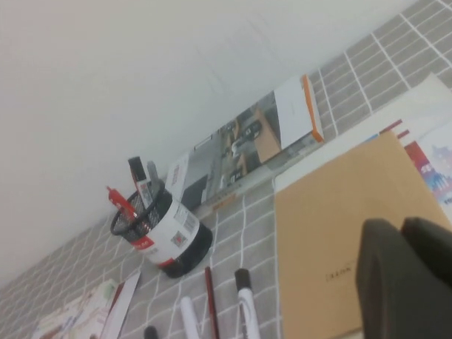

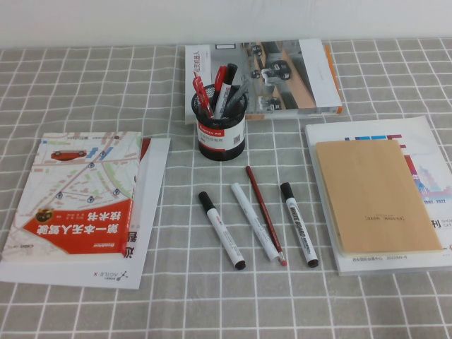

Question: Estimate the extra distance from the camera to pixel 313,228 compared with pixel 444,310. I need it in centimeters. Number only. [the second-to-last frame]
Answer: 33.7

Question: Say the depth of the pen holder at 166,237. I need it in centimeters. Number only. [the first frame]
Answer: 53.7

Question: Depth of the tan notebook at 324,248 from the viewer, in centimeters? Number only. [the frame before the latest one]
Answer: 38.1

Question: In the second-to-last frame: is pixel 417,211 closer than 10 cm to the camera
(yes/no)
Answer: No.

